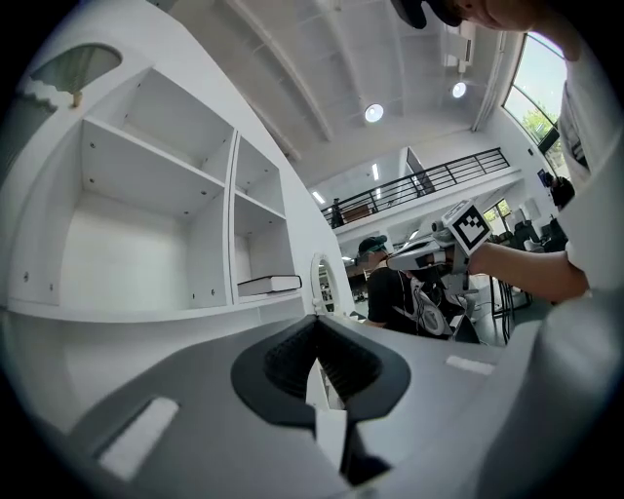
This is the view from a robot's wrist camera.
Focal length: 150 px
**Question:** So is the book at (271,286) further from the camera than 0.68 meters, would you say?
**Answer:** nope

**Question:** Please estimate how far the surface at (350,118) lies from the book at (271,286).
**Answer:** The actual distance between the surface at (350,118) and the book at (271,286) is close to 4.99 meters.

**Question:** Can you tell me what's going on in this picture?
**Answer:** A gripper's black fingers are in front of a white shelving unit in a bright, high-ceilinged room, with people and a railed upper level in the background.

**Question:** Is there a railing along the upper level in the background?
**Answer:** Yes, a dark railing runs along the upper level.

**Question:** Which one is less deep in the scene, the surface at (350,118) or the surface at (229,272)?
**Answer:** Looking at the surface at (350,118) and the surface at (229,272), the camera sits closer to the surface at (229,272).

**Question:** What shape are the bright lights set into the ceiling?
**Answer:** Round

